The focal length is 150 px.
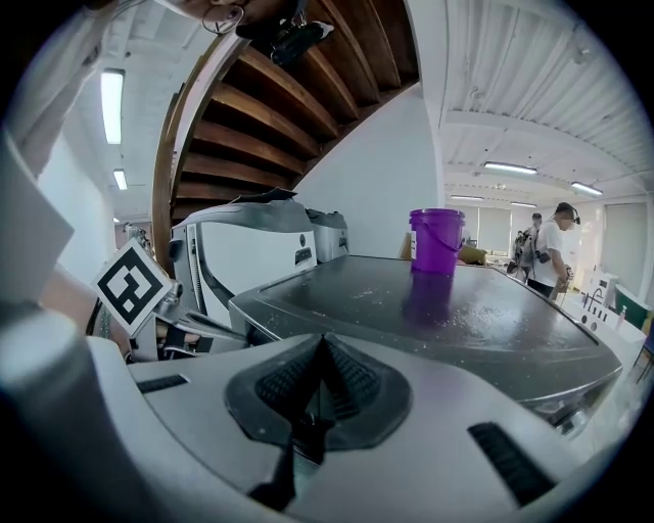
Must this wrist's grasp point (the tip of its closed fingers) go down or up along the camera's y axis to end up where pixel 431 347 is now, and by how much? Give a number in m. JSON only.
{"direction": "down", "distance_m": 0.038}

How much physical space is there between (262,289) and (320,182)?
161.5cm

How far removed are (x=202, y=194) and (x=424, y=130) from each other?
2165 mm

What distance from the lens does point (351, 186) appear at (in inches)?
58.59

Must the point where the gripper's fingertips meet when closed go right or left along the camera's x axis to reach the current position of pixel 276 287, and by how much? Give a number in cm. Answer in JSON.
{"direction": "left", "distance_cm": 9.7}

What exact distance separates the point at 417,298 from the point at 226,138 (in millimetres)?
1444

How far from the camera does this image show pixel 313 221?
1.145m

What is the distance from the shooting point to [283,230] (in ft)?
1.752

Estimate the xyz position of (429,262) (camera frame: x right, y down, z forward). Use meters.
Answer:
(0.291, 0.010, 0.393)

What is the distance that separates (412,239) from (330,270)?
10.68 inches

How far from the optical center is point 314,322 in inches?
7.29

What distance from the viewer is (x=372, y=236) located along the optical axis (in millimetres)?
1516

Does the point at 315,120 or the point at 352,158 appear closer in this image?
the point at 315,120

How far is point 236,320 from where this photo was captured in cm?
21.8

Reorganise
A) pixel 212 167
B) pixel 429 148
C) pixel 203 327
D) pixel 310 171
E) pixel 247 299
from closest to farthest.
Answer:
1. pixel 203 327
2. pixel 247 299
3. pixel 212 167
4. pixel 429 148
5. pixel 310 171

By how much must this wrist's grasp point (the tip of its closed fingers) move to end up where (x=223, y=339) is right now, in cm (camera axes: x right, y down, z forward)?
(-11.9, 4.5, 4.6)

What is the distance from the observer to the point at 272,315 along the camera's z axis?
0.649 ft

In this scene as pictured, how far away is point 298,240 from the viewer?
2.042ft

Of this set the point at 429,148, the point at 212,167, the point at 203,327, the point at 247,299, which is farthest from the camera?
the point at 429,148

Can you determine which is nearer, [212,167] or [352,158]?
[212,167]

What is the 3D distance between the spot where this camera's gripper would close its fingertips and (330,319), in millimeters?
90

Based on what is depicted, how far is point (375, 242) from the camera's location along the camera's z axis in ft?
4.980

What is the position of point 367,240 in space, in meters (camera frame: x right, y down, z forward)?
(0.406, -0.186, 1.546)

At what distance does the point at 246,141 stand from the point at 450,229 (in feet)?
4.788

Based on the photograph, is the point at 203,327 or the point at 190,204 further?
the point at 190,204

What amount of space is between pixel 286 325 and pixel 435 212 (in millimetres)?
432

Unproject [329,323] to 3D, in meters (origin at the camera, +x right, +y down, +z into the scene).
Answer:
(0.002, 0.080, 0.183)
